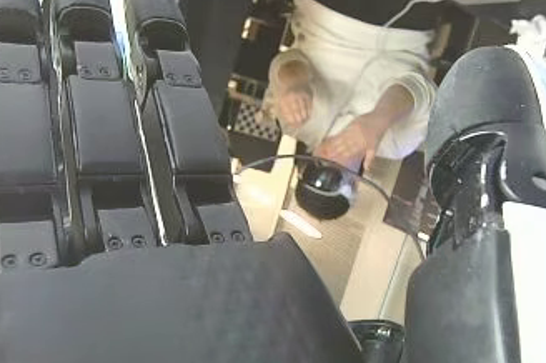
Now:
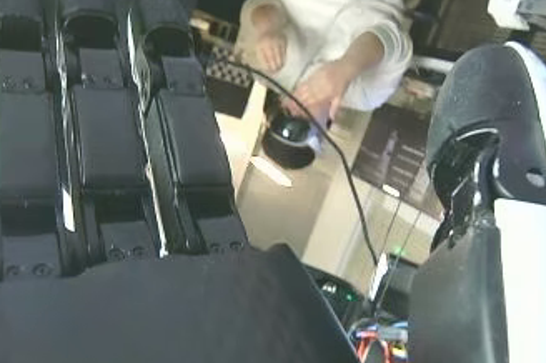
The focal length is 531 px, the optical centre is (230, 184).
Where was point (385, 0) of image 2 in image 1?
[410, 51]
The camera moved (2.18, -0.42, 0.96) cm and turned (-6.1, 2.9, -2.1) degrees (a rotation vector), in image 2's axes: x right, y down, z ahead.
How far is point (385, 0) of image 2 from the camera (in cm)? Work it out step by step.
Match in image 1: (410, 51)
Lens distortion: small
Corrected for the turn = (410, 51) rotated by (6.1, -2.9, 2.1) degrees = (392, -2)
Parallax in x = 392 − 385 = 7 px, too small to triangulate
Estimated depth ≈ 123.4 cm
